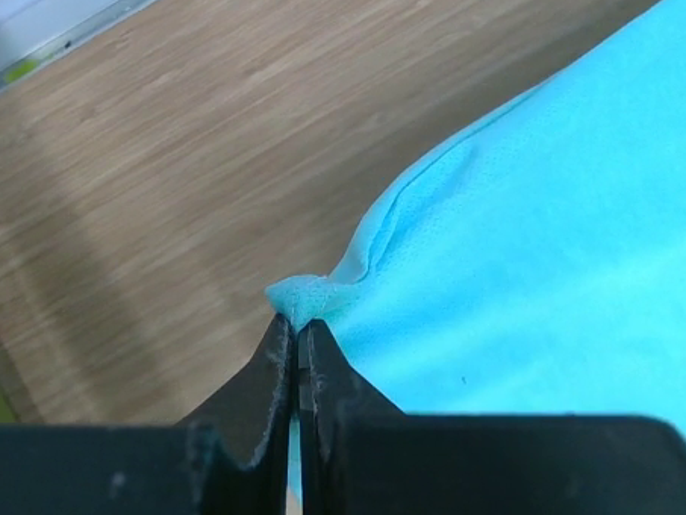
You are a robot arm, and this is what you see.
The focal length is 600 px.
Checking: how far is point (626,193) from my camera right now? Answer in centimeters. It's about 24.4 cm away.
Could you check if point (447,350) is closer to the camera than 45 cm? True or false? true
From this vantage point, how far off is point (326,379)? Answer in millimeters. Approximately 101 mm.
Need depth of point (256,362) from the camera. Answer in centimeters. Looks like 11.1 cm.
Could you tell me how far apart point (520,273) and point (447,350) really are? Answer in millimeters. Roughly 42 mm.
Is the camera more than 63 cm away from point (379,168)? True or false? false
